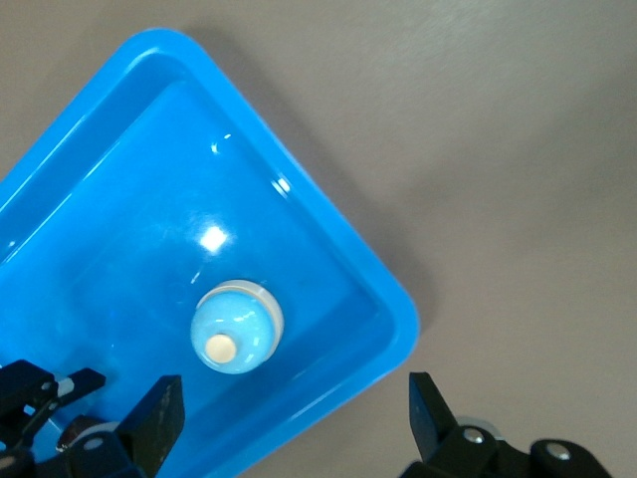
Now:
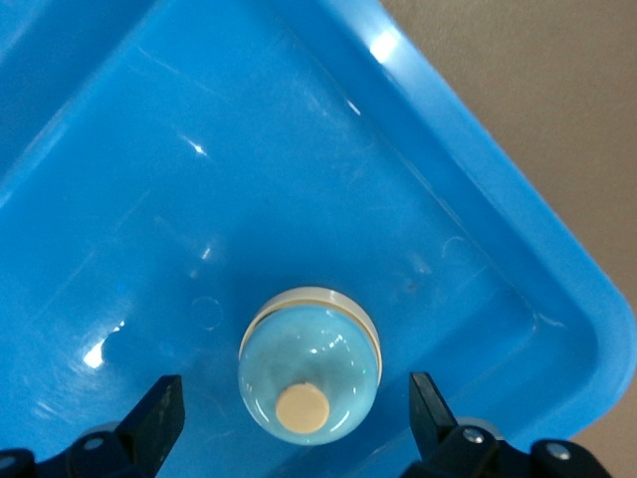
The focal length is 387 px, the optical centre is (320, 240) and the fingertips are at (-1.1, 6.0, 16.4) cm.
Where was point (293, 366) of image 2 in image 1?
[217, 325]
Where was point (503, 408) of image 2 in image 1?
[353, 360]
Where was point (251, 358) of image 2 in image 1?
[195, 320]
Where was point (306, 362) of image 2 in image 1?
[224, 323]
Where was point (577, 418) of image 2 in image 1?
[390, 363]
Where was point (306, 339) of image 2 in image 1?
[225, 309]
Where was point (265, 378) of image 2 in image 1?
[201, 332]
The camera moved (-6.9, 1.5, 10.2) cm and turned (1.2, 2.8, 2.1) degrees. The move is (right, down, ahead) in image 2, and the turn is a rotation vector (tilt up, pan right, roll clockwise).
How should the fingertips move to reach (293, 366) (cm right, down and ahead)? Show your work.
Match in image 1: (217, 325)
Lens distortion: small
Without the rotation = (217, 325) rotated by (-1.2, -2.8, -2.1) degrees = (199, 339)
Shift in x = 199 − 293 = -94 px
Pixels from centre = 199 − 320 = -121 px
Depth = (focal length × move right − pixels from centre × move ahead) / shift = (387 × (-6.9) − (-121) × 10.2) / (-94) = (-2670.3 − (-1234.2)) / (-94) = -1436.1 / (-94) = 15.3 cm
Right of the camera = (x − centre x) × depth / focal length = (293 − 320) × 15.3 / 387 = -1.1 cm
Down from the camera = (y − centre y) × depth / focal length = (366 − 240) × 15.3 / 387 = 5.0 cm
From the fingertips = (right, down, depth) − fingertips = (-1.1, 5.0, 15.3) − (-1.1, 6.0, 16.4) = (0.0, -1.0, -1.1) cm
Between the fingers? maybe
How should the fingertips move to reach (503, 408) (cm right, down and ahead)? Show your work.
Match in image 1: (353, 360)
Lens distortion: small
Without the rotation = (353, 360) rotated by (-1.2, -2.8, -2.1) degrees = (339, 368)
Shift in x = 339 − 503 = -164 px
Pixels from centre = 339 − 320 = 19 px
Depth = (focal length × move right − pixels from centre × move ahead) / shift = (387 × (-6.9) − 19 × 10.2) / (-164) = (-2670.3 − 193.8) / (-164) = -2864.1 / (-164) = 17.5 cm
Right of the camera ≈ 8.3 cm
Down from the camera ≈ 7.7 cm
From the fingertips = (right, down, depth) − fingertips = (8.3, 7.7, 17.5) − (-1.1, 6.0, 16.4) = (9.4, 1.7, 1.1) cm
Between the fingers? no
